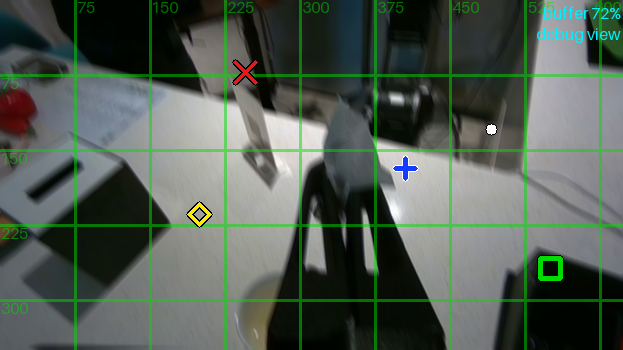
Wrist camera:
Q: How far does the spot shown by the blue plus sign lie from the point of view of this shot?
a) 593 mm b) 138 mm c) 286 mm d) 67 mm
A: a
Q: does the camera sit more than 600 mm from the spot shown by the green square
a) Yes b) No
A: b
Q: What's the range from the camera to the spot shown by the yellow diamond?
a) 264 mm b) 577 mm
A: b
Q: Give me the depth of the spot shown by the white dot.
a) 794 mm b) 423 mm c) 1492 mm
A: c
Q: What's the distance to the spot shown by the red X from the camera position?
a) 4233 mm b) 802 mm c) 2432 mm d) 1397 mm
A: c
